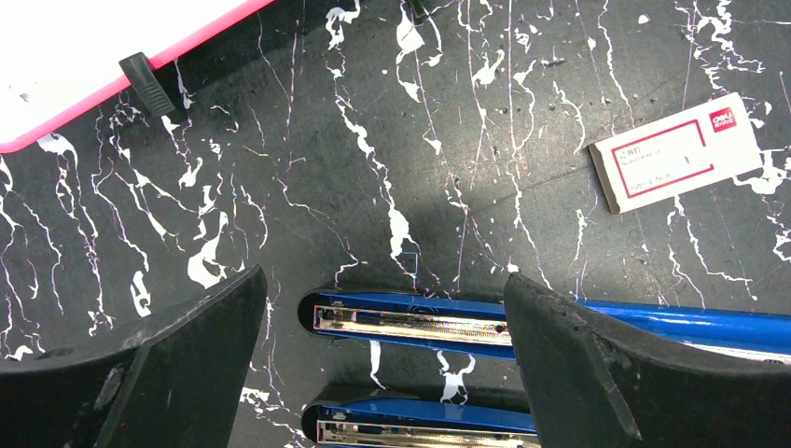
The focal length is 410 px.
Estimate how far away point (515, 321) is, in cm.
13.6
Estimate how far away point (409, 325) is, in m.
0.21
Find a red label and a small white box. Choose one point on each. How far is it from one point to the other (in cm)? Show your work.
Red label: at (723, 120), depth ≈ 19.4 cm
Small white box: at (690, 149), depth ≈ 19.7 cm
Gap across the image ≈ 1.9 cm
Depth gap = 19.7 - 19.4 = 0.3 cm
Distance = sqrt(gap across the image^2 + depth gap^2) = sqrt(1.9^2 + 0.3^2) = 1.9 cm
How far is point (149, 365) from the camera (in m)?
0.08
